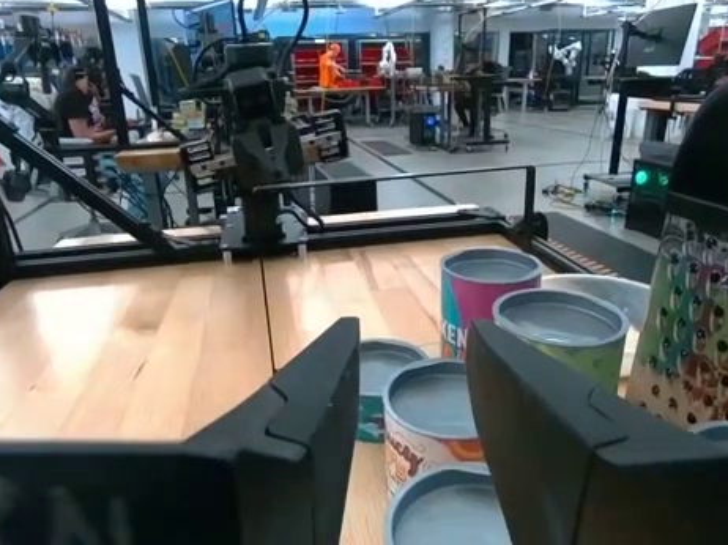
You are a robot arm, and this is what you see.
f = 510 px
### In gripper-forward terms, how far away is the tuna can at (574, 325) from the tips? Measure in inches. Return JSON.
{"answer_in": 5.2}

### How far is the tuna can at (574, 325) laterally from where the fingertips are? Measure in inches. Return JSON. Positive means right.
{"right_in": 3.7}

